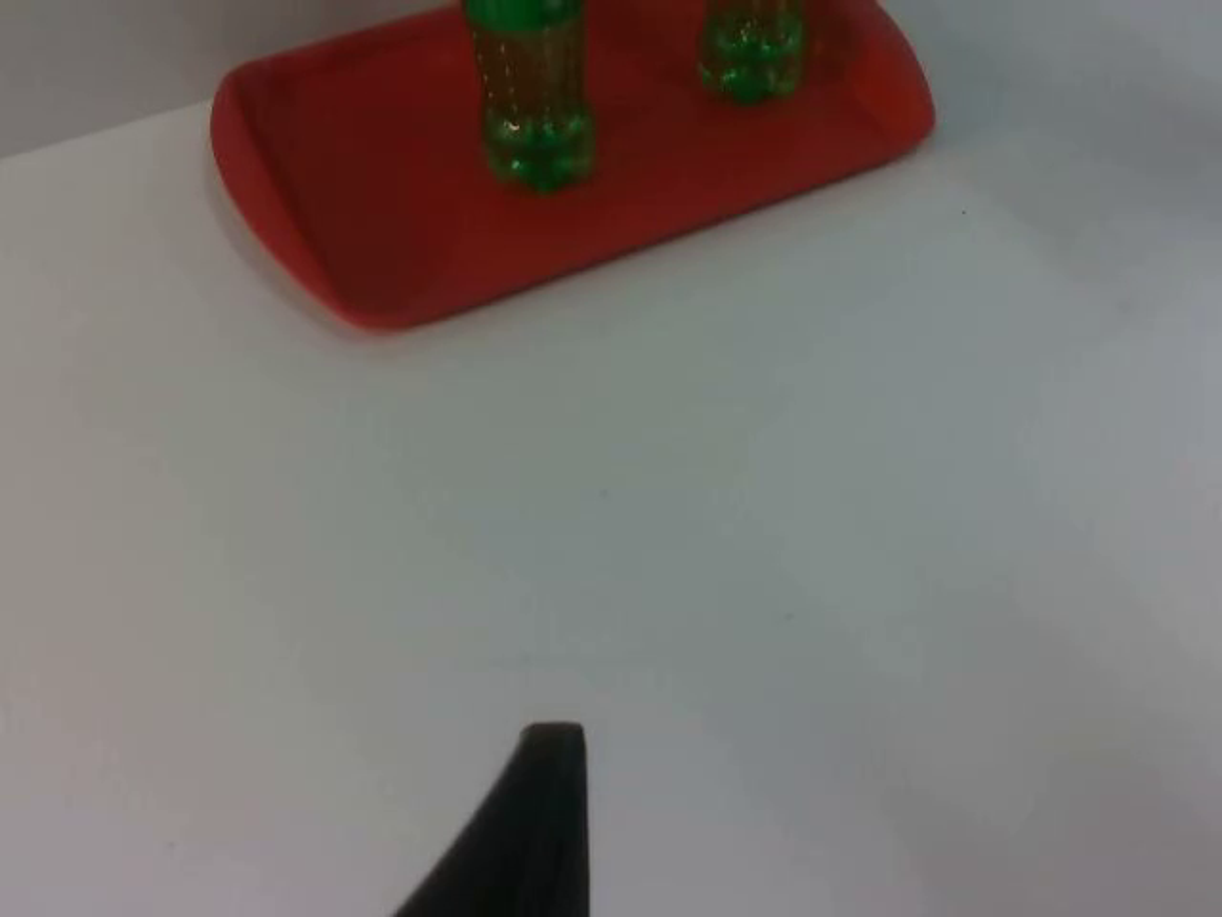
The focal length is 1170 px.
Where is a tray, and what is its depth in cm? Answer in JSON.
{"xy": [346, 138], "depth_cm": 66.9}
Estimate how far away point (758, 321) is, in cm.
57.1
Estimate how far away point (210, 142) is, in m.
0.626
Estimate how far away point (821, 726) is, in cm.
43.3
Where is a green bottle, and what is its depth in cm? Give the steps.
Position in the image: (527, 39)
Edges: (484, 97), (583, 88)
Size in pixels = √((583 - 484)² + (97 - 88)²) = 99 px
True size ≈ 5.1 cm
Depth = focal length × true size / size in pixels = 1170 × 5.1 / 99 = 60.3 cm
